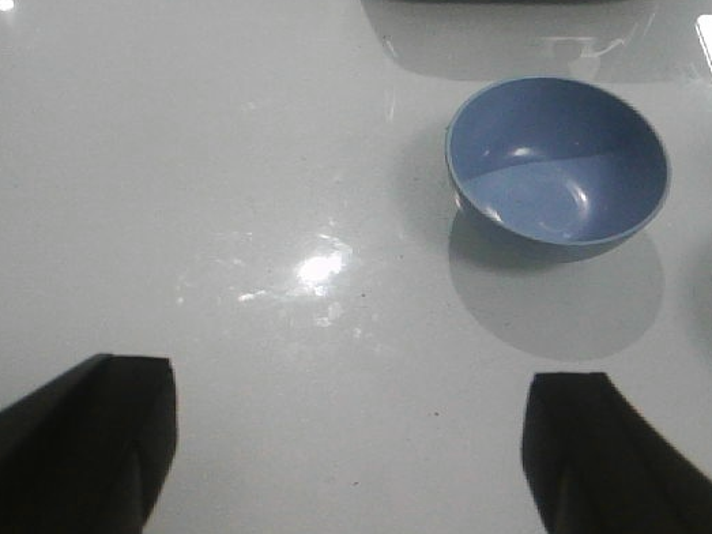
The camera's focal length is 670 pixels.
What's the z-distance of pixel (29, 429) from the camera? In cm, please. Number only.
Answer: 8.4
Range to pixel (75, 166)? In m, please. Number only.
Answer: 0.470
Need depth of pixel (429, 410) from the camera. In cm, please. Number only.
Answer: 37.8
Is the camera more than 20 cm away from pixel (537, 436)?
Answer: No
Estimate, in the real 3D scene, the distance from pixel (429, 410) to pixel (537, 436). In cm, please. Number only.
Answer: 28.1
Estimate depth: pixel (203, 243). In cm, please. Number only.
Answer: 43.7
